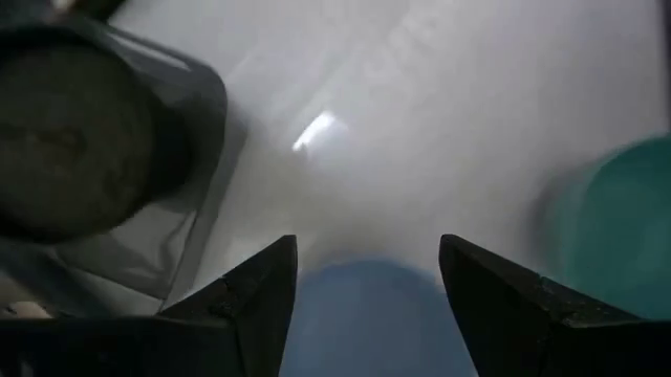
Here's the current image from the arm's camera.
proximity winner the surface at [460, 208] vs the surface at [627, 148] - The surface at [627, 148]
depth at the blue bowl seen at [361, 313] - 28.5 cm
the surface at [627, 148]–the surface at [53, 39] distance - 35.4 cm
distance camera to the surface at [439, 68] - 29.4 cm
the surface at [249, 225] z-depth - 29.3 cm
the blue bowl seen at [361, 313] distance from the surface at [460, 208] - 12.5 cm
